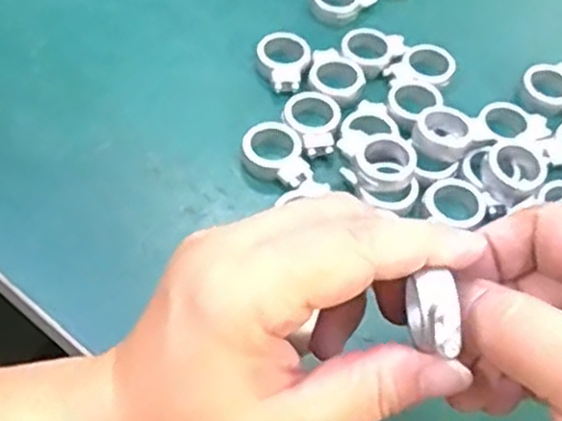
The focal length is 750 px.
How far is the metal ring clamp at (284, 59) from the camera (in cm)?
36.1
